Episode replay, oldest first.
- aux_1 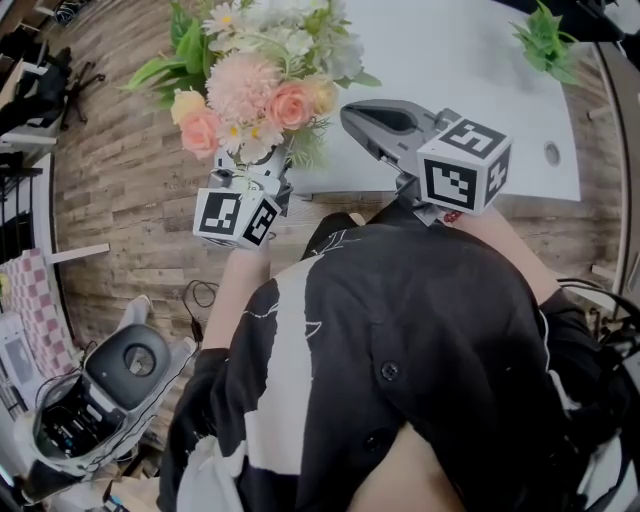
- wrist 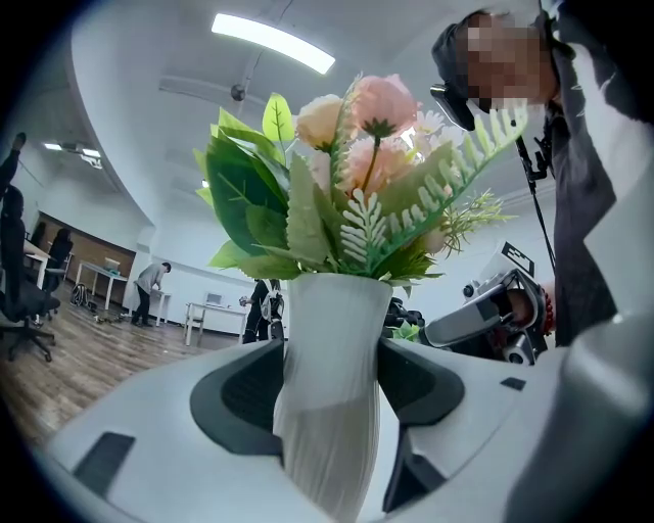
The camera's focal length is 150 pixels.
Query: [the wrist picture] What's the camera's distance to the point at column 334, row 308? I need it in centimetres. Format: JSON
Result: {"value_cm": 8.6}
